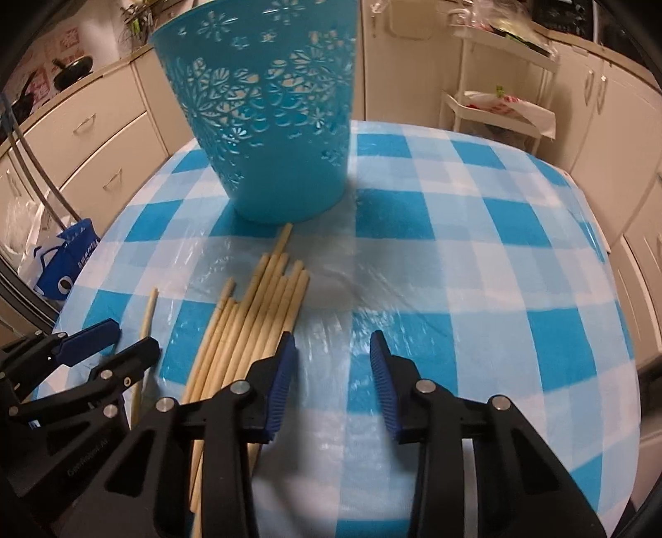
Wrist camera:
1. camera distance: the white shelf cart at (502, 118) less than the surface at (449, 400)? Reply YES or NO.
NO.
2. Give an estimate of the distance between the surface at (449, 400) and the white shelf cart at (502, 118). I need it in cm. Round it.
90 cm.
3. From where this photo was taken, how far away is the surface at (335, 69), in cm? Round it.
10 cm.
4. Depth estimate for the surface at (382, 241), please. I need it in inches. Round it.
7 in.
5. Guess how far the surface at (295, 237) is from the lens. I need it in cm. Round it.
18 cm.
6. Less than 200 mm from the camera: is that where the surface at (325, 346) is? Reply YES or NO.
YES.
